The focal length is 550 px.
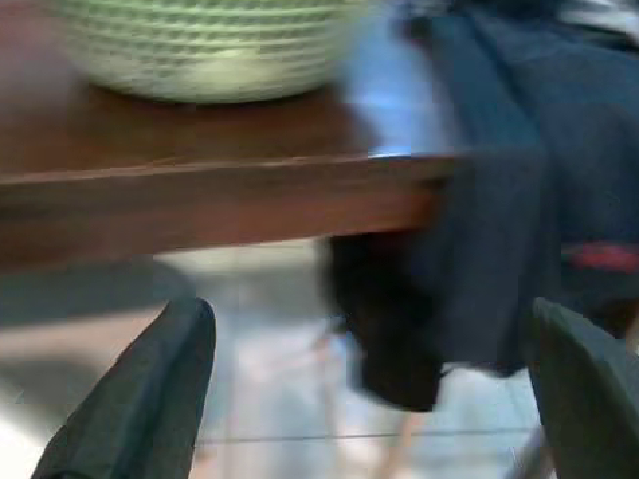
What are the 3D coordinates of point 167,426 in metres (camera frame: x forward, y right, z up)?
(0.076, -0.021, -0.026)

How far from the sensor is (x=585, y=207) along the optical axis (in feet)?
1.213

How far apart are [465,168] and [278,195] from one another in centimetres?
12.1

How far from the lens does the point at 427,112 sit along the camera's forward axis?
0.391m

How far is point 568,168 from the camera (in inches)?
14.22

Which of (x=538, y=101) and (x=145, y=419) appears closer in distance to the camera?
(x=145, y=419)

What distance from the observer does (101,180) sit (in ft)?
0.986

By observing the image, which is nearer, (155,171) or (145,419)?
(145,419)

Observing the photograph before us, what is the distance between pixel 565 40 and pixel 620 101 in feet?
0.374

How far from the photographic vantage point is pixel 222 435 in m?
0.945

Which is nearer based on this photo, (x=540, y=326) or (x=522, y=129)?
(x=540, y=326)

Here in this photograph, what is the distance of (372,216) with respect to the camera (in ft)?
1.173

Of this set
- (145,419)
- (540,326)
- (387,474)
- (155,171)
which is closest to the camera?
(145,419)

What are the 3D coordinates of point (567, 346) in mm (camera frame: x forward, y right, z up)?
(88, 40, -18)

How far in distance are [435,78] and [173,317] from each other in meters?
0.402

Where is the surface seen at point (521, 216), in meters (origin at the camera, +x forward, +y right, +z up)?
(0.373, 0.139, 0.016)

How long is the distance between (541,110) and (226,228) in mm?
238

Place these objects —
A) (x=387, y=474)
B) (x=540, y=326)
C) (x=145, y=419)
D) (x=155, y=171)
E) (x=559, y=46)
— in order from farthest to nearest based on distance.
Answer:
(x=387, y=474) → (x=559, y=46) → (x=155, y=171) → (x=540, y=326) → (x=145, y=419)

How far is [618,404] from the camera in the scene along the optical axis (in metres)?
0.073

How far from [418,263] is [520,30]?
0.258 metres

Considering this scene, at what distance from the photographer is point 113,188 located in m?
0.305

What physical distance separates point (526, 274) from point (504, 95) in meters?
0.135

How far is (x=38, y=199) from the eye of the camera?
0.302 m
